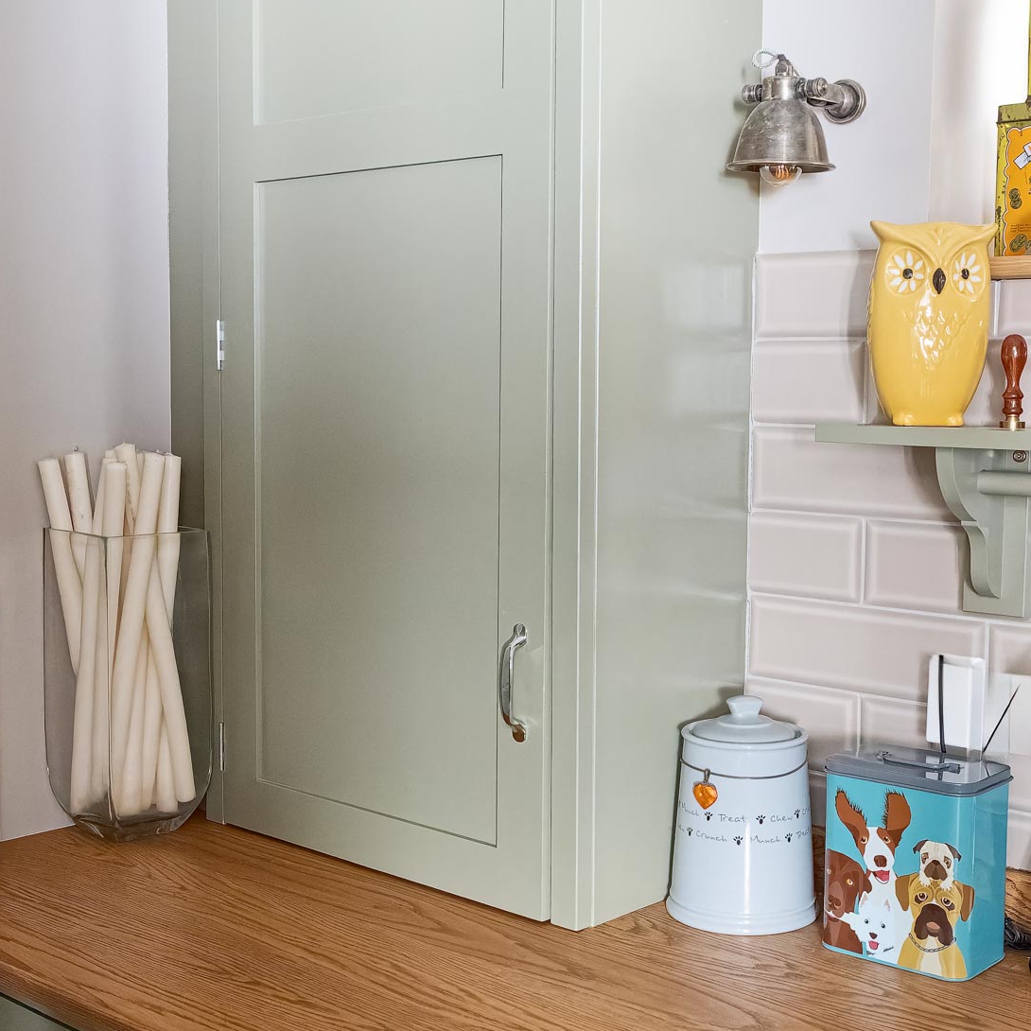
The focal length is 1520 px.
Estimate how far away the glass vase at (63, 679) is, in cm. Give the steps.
Edge pixels: (182, 529), (186, 821)
Actual size ~ 35.5 cm
Size in the image = sqrt((186 - 182)**2 + (821 - 529)**2) = 292 px
Distance = focal length * actual size / size in the image = 1520 * 35.5 / 292 = 184.8 cm
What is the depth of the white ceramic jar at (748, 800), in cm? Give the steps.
Edge pixels: (741, 694), (739, 934)
Actual size ~ 24.8 cm
Size in the image = sqrt((741 - 739)**2 + (934 - 694)**2) = 240 px
Distance = focal length * actual size / size in the image = 1520 * 24.8 / 240 = 157.1 cm
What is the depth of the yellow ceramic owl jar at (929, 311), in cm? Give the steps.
Edge pixels: (932, 222), (924, 425)
Actual size ~ 19.7 cm
Size in the image = sqrt((932 - 924)**2 + (425 - 222)**2) = 203 px
Distance = focal length * actual size / size in the image = 1520 * 19.7 / 203 = 147.5 cm
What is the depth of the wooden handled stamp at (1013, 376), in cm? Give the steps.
Edge pixels: (1014, 334), (1013, 430)
Actual size ~ 9.3 cm
Size in the image = sqrt((1014 - 1013)**2 + (430 - 334)**2) = 96 px
Distance = focal length * actual size / size in the image = 1520 * 9.3 / 96 = 147.3 cm
